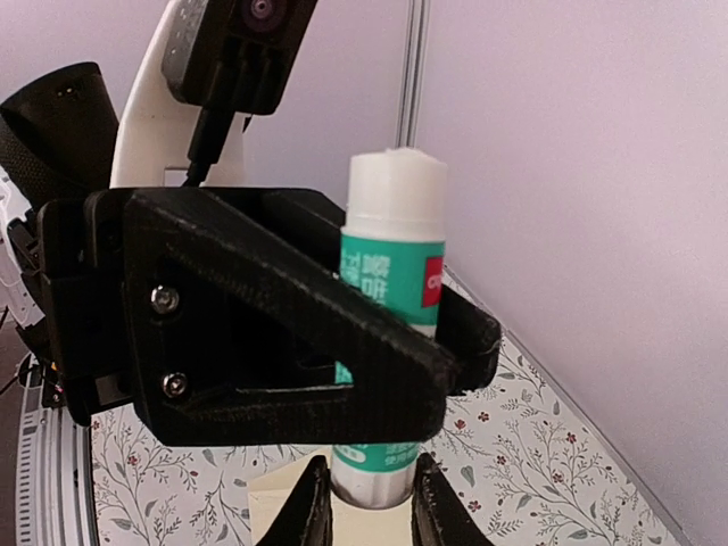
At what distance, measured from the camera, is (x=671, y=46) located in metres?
0.295

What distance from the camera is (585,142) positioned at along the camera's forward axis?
0.457 metres

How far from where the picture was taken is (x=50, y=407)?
1.488ft

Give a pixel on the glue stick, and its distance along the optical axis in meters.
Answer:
(393, 267), 0.062 meters

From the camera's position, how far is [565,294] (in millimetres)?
549

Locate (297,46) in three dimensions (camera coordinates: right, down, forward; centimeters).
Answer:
(-2.0, -6.7, 10.1)

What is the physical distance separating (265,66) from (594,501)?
1.974 ft

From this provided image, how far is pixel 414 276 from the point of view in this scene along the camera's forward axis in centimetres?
6.3

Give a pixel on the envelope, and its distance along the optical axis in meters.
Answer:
(266,507), 0.404 meters

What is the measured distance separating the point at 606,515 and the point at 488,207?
54.5 centimetres

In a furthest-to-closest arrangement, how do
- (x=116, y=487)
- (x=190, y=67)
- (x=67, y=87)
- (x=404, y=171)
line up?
(x=116, y=487)
(x=67, y=87)
(x=190, y=67)
(x=404, y=171)

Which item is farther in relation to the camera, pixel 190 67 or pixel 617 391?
pixel 617 391

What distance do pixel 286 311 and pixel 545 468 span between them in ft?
1.799

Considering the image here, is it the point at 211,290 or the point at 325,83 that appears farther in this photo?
the point at 325,83

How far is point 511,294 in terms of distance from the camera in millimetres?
663

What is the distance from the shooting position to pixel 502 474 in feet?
1.486

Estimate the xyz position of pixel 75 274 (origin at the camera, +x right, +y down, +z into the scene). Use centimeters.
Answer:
(-7.1, 0.1, 7.7)

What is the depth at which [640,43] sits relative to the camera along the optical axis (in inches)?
12.97

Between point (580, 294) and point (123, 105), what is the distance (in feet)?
2.733
